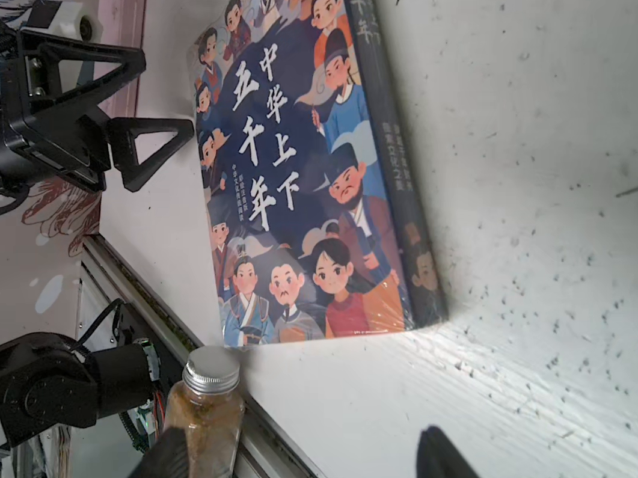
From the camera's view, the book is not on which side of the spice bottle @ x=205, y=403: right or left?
left

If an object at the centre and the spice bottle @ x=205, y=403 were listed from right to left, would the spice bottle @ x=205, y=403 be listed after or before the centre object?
after

